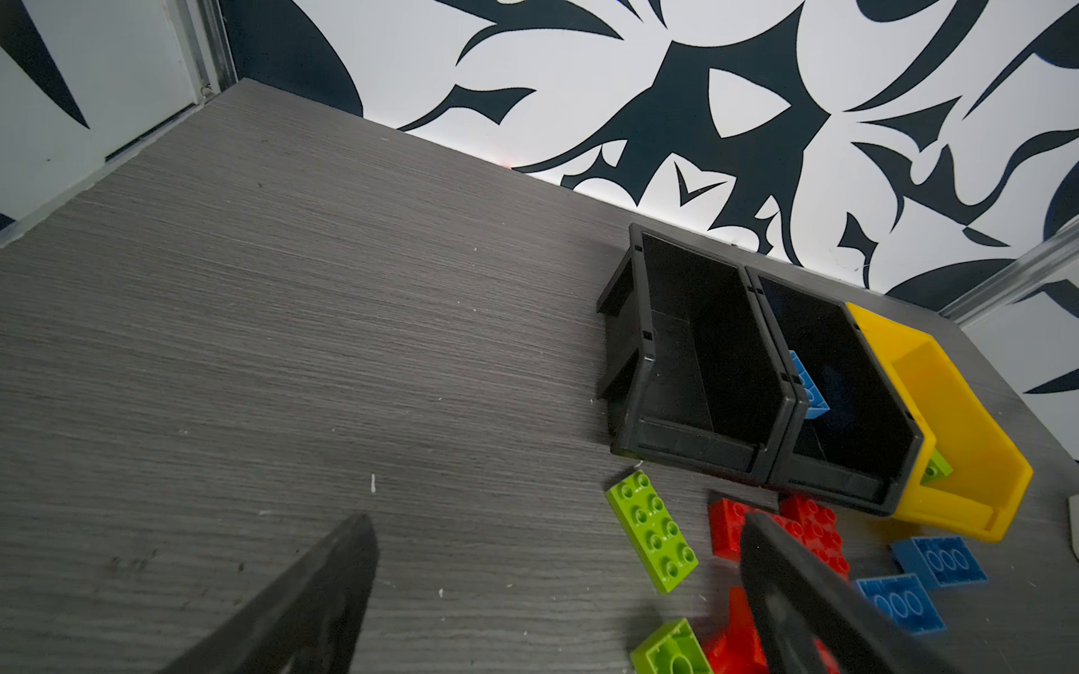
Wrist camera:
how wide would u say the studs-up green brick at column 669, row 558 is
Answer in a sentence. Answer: For the studs-up green brick at column 669, row 558, the width is 3.1 cm.
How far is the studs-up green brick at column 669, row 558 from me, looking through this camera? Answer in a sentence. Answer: Looking through the camera, the studs-up green brick at column 669, row 558 is about 24.1 cm away.
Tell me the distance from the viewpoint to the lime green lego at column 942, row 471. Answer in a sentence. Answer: The range from the camera to the lime green lego at column 942, row 471 is 35.1 cm.
